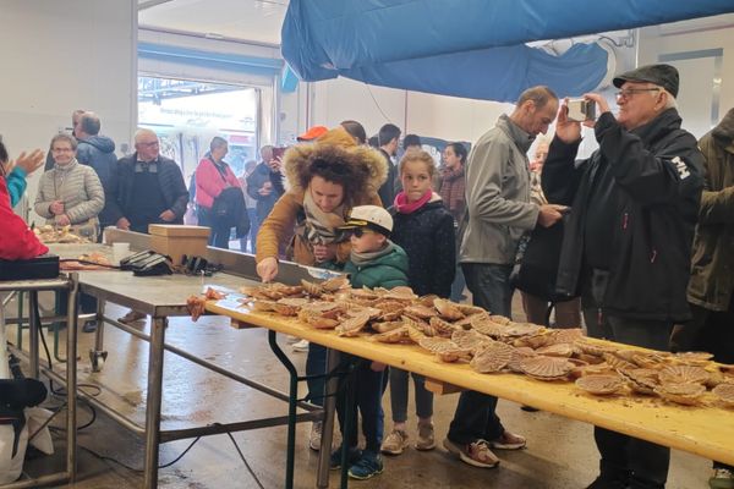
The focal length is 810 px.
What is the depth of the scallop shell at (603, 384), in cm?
147.3
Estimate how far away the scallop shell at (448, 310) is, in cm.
208.2
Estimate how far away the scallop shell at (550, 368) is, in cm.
157.8
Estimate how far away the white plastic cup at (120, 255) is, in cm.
362.5
